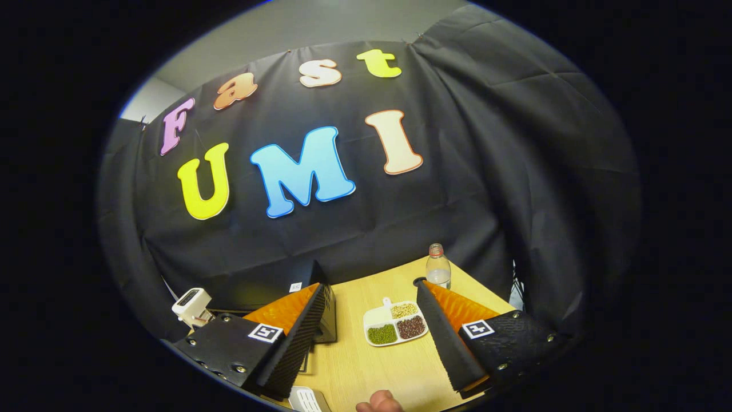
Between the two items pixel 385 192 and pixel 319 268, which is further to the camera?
pixel 385 192

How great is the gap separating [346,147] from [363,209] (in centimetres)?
24.8

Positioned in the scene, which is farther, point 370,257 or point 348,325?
point 370,257

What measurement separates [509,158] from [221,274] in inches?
49.32

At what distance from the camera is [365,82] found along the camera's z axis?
0.567m

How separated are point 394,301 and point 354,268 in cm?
21.8

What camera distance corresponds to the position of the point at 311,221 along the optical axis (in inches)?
23.38

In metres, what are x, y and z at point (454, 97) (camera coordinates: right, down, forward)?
(0.382, -0.558, 0.585)

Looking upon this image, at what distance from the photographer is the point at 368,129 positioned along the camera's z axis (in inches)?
23.09

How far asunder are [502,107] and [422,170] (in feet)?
1.497

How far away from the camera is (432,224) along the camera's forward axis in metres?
0.651

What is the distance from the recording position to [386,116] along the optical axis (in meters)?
0.590

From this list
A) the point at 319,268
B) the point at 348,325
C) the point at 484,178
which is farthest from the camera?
the point at 484,178

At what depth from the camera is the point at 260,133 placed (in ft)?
1.710

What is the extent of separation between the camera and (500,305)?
0.298 metres

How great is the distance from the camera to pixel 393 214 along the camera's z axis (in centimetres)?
62.7

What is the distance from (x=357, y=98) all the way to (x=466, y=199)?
2.012 ft

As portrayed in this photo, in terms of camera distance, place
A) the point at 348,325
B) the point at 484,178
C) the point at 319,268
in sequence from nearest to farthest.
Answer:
the point at 348,325 → the point at 319,268 → the point at 484,178

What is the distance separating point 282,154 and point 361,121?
304mm

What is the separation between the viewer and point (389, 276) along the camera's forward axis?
59.6 centimetres

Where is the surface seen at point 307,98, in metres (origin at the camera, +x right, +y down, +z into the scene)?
(-0.227, -0.472, 0.536)

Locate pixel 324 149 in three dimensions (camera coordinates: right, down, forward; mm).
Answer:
(-144, -229, 566)
